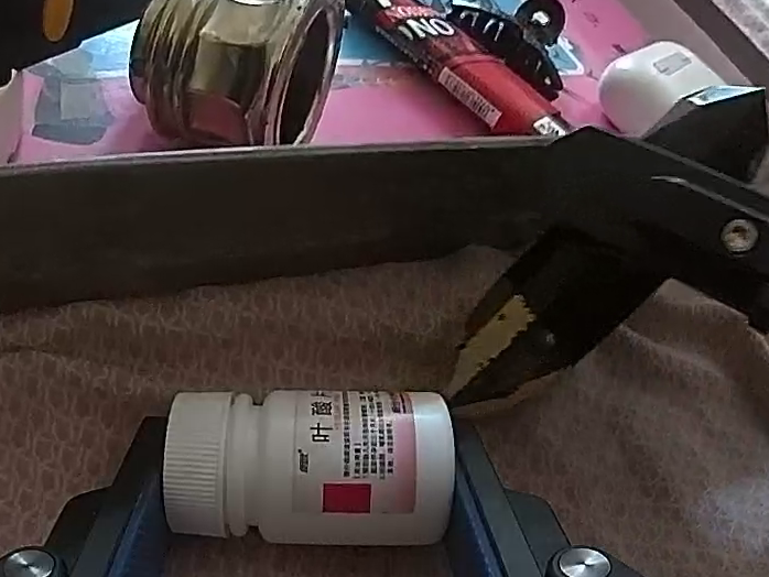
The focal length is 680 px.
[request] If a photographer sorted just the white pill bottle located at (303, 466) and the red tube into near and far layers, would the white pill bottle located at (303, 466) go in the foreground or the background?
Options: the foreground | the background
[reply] the foreground
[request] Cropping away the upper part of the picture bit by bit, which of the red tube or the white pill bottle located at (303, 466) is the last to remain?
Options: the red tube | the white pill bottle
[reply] the white pill bottle
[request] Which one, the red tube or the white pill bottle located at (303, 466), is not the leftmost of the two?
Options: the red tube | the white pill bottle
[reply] the red tube
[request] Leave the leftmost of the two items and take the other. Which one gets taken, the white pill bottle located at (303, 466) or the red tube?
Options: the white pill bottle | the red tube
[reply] the red tube
